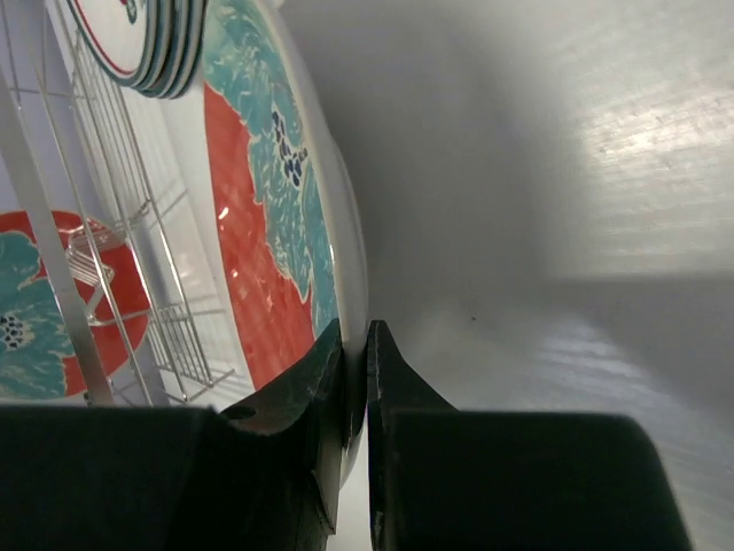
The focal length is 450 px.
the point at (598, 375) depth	13 centimetres
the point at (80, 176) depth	73 centimetres
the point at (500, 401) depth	17 centimetres
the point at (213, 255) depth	38 centimetres
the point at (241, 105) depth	22 centimetres
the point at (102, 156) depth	64 centimetres
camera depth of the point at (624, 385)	13 centimetres
